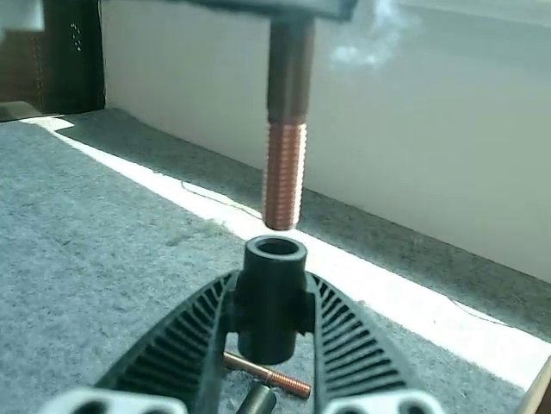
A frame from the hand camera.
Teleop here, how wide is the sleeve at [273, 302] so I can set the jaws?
2.2 cm

